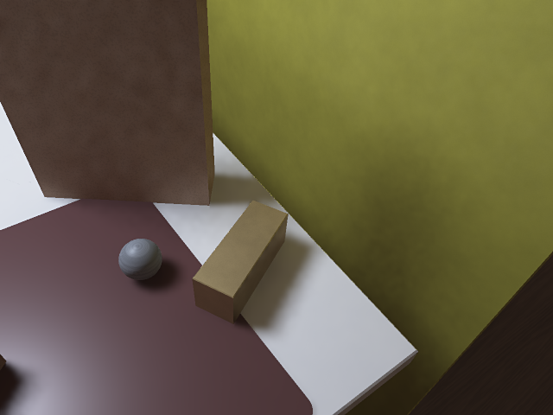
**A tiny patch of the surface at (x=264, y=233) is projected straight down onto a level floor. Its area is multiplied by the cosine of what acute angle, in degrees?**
Approx. 0°

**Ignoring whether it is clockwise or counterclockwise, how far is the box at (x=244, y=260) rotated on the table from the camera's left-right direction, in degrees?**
Approx. 65°

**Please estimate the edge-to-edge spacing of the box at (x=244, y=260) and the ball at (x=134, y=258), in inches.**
Approx. 1.9 in

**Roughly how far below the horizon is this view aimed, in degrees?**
Approx. 45°

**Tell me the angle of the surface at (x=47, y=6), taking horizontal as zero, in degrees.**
Approx. 90°

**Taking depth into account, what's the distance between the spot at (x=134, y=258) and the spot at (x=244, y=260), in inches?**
Approx. 4.0 in

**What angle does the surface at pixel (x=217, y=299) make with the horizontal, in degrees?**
Approx. 90°

